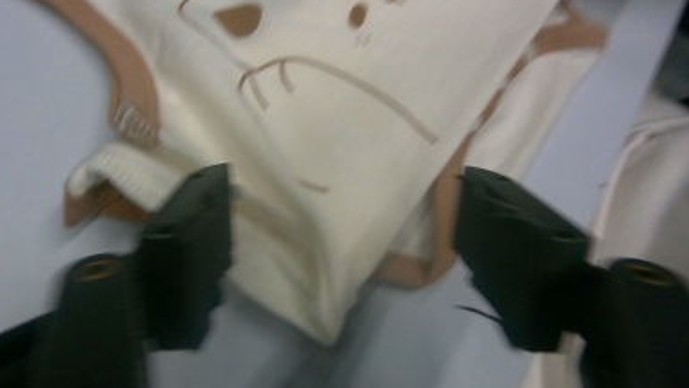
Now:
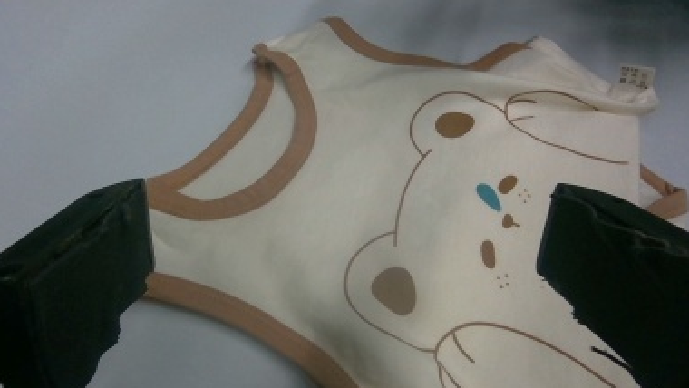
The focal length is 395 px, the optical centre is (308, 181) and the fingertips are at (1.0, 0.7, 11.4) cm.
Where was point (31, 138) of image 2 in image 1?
out of view
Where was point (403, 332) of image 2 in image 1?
[227, 46]
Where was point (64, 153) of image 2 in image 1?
out of view
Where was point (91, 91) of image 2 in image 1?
out of view
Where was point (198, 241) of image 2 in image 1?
out of view
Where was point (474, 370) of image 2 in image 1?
[288, 96]
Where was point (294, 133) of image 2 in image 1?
out of view
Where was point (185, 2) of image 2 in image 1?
out of view
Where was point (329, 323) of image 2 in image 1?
[148, 15]
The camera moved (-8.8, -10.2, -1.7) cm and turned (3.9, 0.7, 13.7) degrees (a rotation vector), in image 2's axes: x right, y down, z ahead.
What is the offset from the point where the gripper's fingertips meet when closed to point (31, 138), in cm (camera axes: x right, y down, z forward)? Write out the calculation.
Match in image 1: out of view, so can't triangulate
Estimated depth ≈ 22.8 cm
Right of the camera ≈ -16.2 cm
Down from the camera ≈ -2.5 cm
Offset = (right, down, depth) − fingertips = (-16.2, -2.5, 22.8) − (1.0, 0.7, 11.4) = (-17.2, -3.2, 11.4) cm
Would closing now pinch that exact spot? no
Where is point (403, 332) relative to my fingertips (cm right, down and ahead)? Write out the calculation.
Match in image 1: (227, 46)
Lens distortion: small
Without the rotation = (227, 46) rotated by (-3.9, -0.7, -13.7) degrees = (197, 98)
Parallax in y = 98 − 332 = -234 px
Pixels from centre = 98 − 181 = -83 px
Depth = (focal length × move down − pixels from centre × move ahead) ÷ parallax = (395 × (-10.2) − (-83) × (-1.7)) ÷ (-234) = (-4029 − 141.1) ÷ (-234) = -4170.1 ÷ (-234) = 17.8 cm
Right of the camera = (x − centre x) × depth ÷ focal length = (403 − 308) × 17.8 ÷ 395 = 4.3 cm
Down from the camera = (y − centre y) × depth ÷ focal length = (332 − 181) × 17.8 ÷ 395 = 6.8 cm
Offset = (right, down, depth) − fingertips = (4.3, 6.8, 17.8) − (1.0, 0.7, 11.4) = (3.3, 6.1, 6.4) cm
Would closing now pinch that exact spot? no
